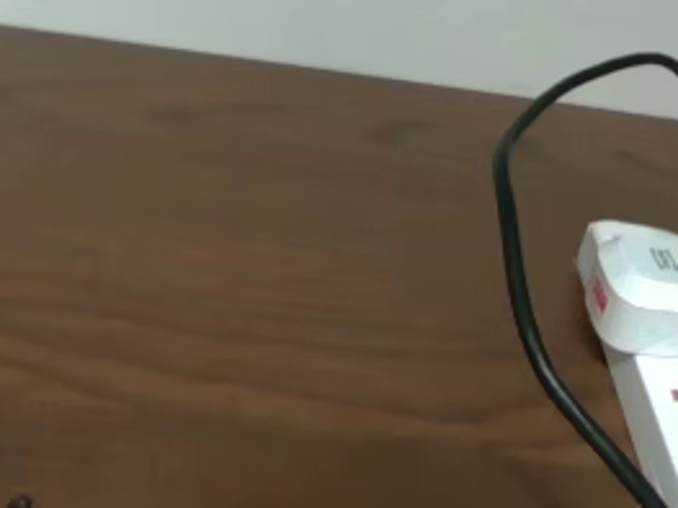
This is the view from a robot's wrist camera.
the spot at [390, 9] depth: 0.58 meters
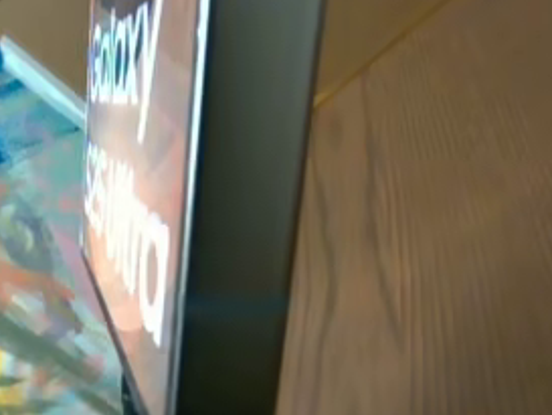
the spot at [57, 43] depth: 0.79 meters
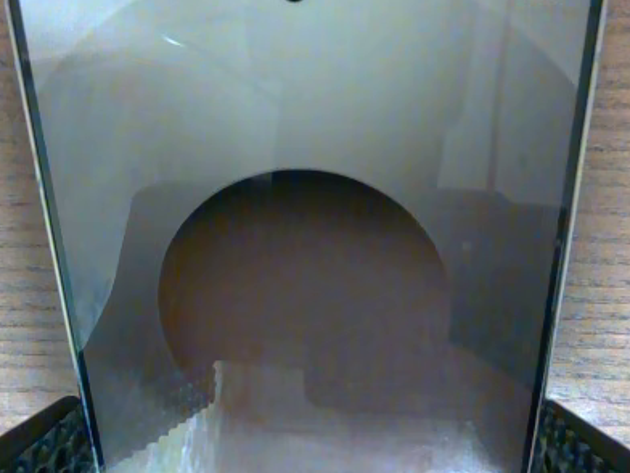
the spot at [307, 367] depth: 0.09 meters
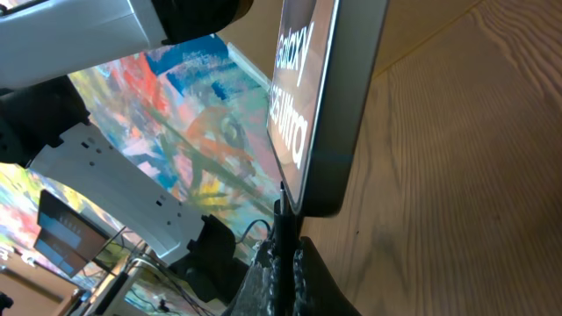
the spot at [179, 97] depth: 0.99 meters
